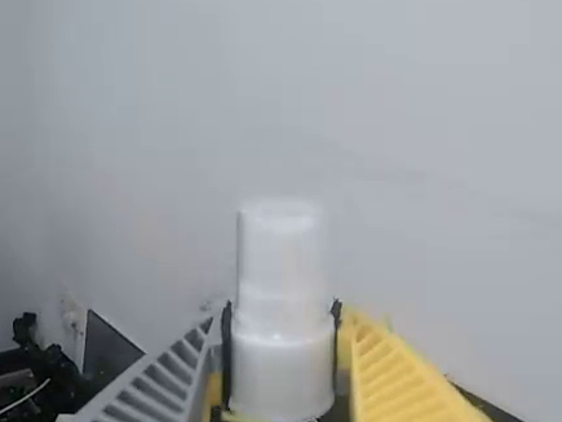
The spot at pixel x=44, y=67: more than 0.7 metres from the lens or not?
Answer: Yes
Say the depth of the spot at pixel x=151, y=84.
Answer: 1.047 metres
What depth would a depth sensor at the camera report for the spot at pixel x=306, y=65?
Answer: 0.797 metres
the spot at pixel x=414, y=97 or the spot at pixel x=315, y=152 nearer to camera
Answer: The spot at pixel x=414, y=97
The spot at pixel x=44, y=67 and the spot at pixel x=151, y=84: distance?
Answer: 0.380 metres
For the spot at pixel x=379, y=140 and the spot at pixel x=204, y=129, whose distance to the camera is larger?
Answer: The spot at pixel x=204, y=129
